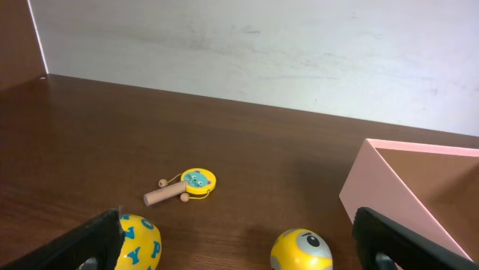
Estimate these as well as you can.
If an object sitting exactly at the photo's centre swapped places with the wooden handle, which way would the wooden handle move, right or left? right
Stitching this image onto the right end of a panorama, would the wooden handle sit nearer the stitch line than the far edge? yes
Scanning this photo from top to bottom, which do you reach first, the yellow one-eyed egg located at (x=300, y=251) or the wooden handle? the wooden handle
